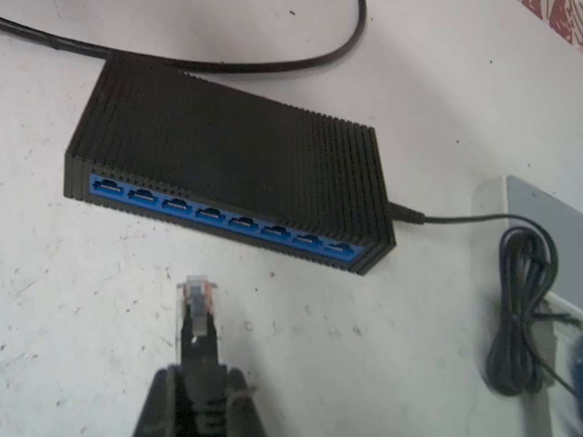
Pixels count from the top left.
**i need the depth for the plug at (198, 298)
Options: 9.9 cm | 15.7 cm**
9.9 cm

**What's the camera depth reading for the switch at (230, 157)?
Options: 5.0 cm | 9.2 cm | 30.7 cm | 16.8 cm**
16.8 cm

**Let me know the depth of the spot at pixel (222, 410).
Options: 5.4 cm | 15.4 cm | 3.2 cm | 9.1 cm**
9.1 cm

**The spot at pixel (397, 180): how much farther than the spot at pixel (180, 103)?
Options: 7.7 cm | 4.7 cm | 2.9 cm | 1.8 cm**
7.7 cm

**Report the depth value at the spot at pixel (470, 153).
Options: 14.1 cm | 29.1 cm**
29.1 cm

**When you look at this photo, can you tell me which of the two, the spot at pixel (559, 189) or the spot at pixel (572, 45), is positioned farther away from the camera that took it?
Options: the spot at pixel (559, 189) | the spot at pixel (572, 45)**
the spot at pixel (572, 45)

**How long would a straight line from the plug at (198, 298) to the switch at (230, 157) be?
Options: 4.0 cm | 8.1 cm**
8.1 cm

